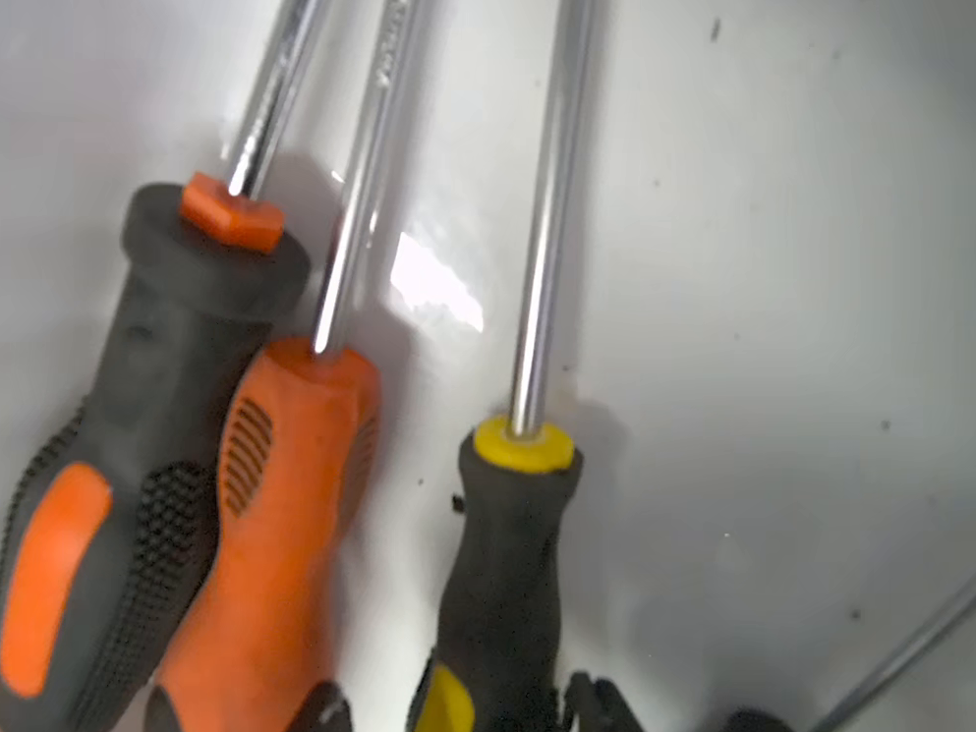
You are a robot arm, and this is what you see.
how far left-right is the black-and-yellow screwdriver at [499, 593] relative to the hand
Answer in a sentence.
The off-center distance of the black-and-yellow screwdriver at [499, 593] from the gripper centerline is 0.7 centimeters to the right.

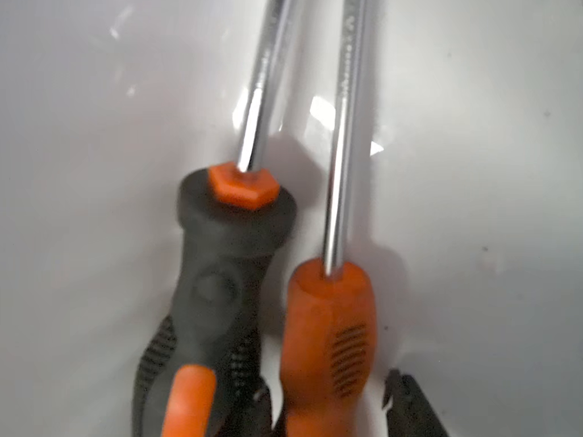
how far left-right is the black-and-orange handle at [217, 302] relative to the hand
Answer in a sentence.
The off-center distance of the black-and-orange handle at [217, 302] from the gripper centerline is 2.4 centimeters to the left.

